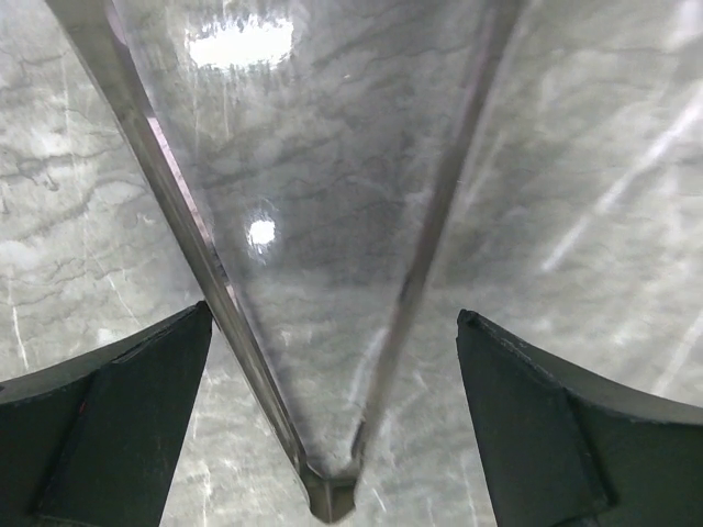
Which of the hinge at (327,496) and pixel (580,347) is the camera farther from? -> The hinge at (327,496).
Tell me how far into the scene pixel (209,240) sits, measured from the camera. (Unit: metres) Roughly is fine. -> 0.16 meters.
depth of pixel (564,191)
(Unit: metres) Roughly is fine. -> 0.15 meters.
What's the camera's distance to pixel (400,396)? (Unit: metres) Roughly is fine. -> 0.20 meters.
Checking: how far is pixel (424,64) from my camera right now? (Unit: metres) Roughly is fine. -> 0.13 meters.
